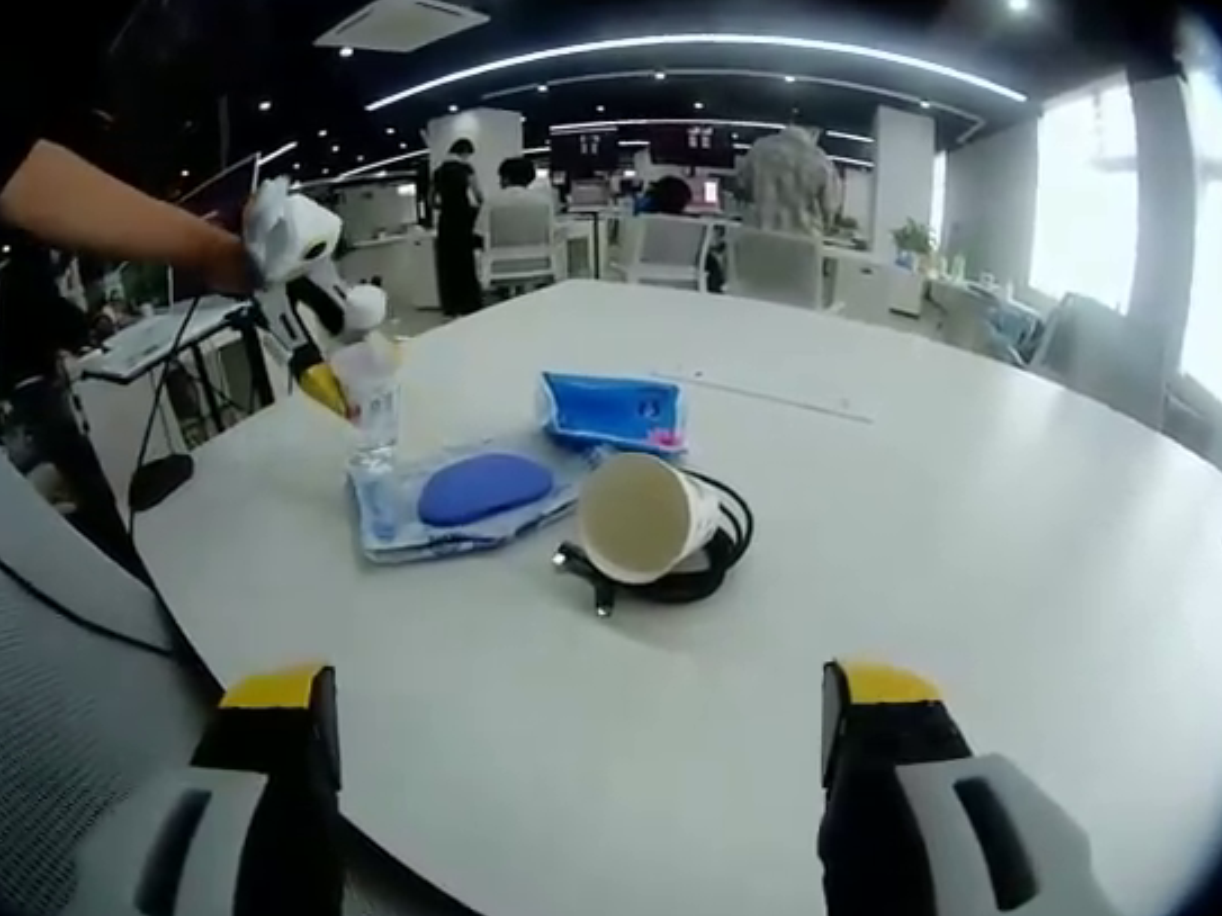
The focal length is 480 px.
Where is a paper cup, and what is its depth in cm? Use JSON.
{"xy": [647, 516], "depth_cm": 25.7}
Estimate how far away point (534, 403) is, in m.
0.546
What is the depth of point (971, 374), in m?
0.680
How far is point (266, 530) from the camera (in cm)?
34.8
